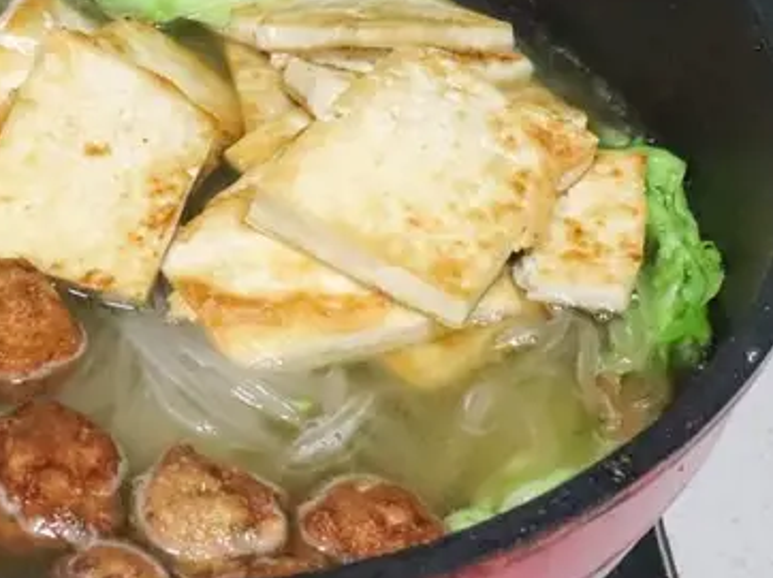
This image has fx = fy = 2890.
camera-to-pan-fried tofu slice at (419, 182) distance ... 55.0 centimetres
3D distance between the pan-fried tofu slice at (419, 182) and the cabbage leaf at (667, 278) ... 5.2 centimetres
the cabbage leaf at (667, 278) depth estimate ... 55.6 centimetres
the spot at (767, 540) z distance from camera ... 60.0 centimetres
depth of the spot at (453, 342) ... 55.5 centimetres
